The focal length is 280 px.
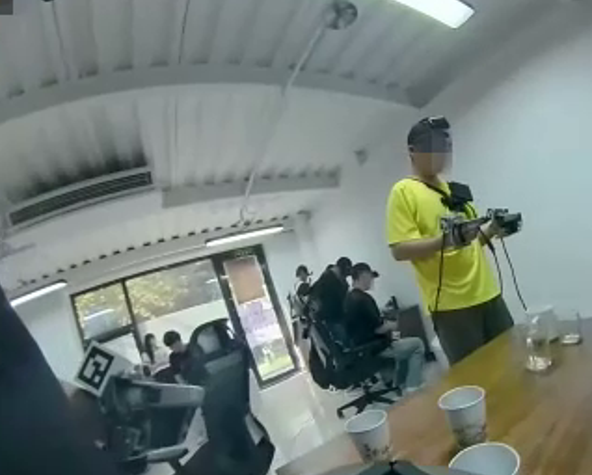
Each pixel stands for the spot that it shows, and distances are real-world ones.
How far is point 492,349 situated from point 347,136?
10.705 ft

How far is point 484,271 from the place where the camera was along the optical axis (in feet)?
3.488

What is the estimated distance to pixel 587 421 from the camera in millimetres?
195

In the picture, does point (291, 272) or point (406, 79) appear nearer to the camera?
point (406, 79)

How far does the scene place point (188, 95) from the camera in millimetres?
2371

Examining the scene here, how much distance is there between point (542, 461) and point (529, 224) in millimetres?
2218

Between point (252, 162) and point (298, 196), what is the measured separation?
1.405m

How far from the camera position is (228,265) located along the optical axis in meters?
5.419

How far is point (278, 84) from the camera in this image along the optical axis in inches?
89.30

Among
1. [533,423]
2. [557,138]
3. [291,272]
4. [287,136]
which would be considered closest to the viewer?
[533,423]

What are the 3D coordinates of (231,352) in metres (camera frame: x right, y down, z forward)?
(-0.353, 0.566, 1.412)

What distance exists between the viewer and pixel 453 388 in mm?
529

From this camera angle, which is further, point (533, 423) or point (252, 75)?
point (252, 75)

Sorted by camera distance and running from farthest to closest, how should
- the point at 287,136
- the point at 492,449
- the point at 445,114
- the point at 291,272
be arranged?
the point at 291,272, the point at 287,136, the point at 445,114, the point at 492,449

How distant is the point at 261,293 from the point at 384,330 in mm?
3582

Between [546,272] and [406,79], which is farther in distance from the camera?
[406,79]

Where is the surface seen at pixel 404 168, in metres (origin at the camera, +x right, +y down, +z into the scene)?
(1.179, -0.830, 3.125)

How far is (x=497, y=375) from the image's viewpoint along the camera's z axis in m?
0.488

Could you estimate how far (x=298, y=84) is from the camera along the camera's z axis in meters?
2.355

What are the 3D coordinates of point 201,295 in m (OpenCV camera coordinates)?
(-1.699, 0.955, 5.157)

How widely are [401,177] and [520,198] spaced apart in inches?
59.02

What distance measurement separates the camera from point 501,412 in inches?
13.26

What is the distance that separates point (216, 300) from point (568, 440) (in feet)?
17.643
